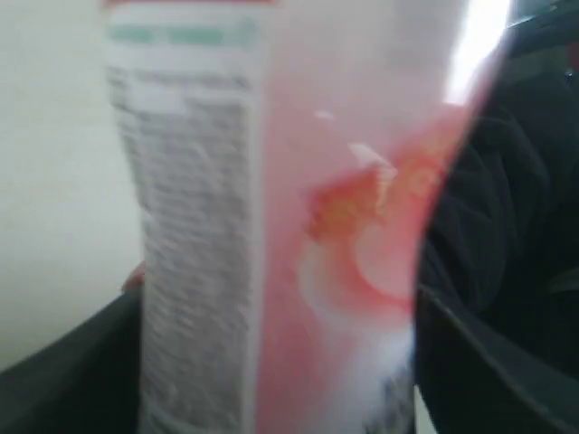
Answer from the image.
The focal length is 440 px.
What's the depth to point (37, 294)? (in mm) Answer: Approximately 177 mm
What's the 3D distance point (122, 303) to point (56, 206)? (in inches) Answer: Approximately 4.3 in
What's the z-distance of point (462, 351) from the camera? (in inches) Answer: Approximately 3.6 in
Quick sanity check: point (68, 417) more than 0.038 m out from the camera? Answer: Yes
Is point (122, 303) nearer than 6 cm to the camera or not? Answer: No
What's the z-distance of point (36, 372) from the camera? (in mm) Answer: Approximately 74 mm
